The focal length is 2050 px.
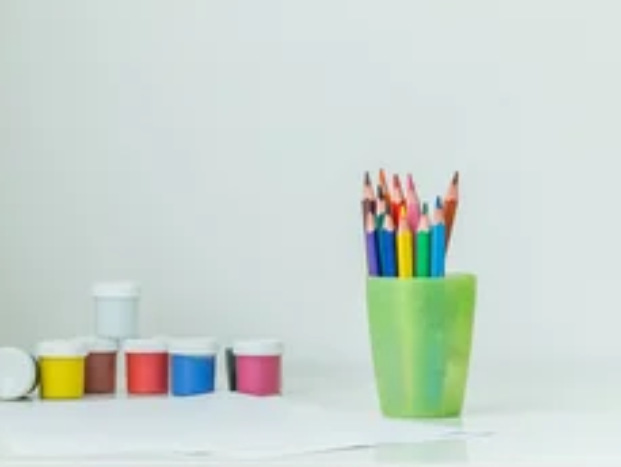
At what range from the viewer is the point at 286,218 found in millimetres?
1716

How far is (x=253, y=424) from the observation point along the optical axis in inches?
54.5

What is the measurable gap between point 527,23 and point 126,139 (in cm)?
35

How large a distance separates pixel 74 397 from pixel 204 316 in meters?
0.21

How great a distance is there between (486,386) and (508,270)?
6.5 inches

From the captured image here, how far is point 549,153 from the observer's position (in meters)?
1.71

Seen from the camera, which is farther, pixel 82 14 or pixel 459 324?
pixel 82 14

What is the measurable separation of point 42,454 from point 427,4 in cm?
61

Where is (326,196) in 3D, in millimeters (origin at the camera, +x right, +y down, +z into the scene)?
(14, -31, 1716)

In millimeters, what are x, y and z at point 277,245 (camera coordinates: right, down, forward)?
(-27, 10, 1716)

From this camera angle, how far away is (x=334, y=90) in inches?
67.4

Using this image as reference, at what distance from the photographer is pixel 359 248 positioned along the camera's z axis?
172cm

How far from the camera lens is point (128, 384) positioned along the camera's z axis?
155 centimetres

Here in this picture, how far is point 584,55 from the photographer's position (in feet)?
5.61

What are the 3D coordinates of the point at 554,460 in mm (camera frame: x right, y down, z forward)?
(147, 136, 1244)

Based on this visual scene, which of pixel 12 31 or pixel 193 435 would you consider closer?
pixel 193 435

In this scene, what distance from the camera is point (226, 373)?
5.26 ft

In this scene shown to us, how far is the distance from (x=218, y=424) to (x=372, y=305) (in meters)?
0.14

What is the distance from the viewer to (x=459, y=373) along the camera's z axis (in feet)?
4.65

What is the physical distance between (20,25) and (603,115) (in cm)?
49
